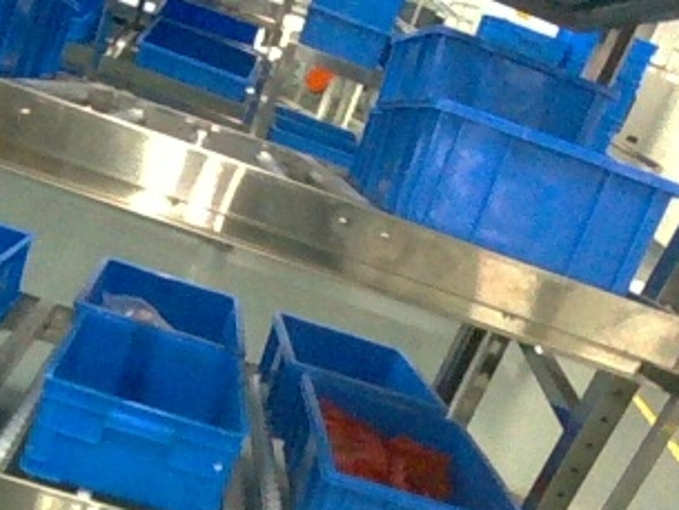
Q1. Point (208, 203) vs point (165, 455): is the first one farther from the camera?
A1. No

Q2. For this image, is point (490, 92) less than 0.9 m away from the camera?
A2. No

Q3. I'd like the distance from the camera to point (263, 217). Report lengths in m.
A3. 1.1

Q4. Checking: how far is point (655, 230) from my camera right now? Report lengths in m.
A4. 1.2

Q5. Work out how far point (38, 125) is from point (165, 455). Report lengths in m.
A5. 0.5

